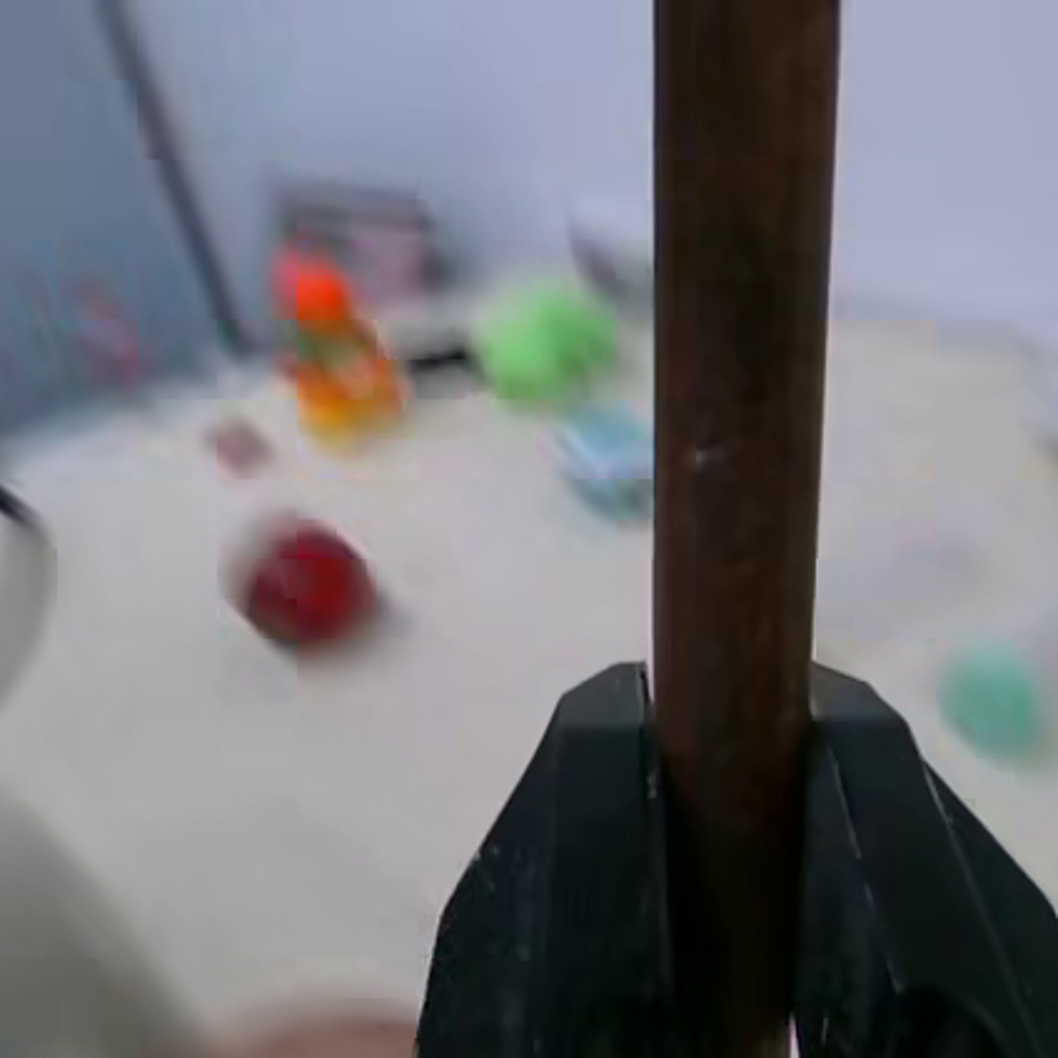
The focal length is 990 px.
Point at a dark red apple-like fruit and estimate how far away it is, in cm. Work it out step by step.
Position in the image: (308, 592)
Edges: (262, 546), (348, 633)
Apparent span = √((348 − 262)² + (633 − 546)²) = 122 px
Real span ≈ 5.4 cm
Depth = focal length × real span / apparent span = 990 × 5.4 / 122 = 43.8 cm
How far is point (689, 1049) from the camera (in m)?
0.08
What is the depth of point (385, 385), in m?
0.61
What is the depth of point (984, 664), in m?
0.34
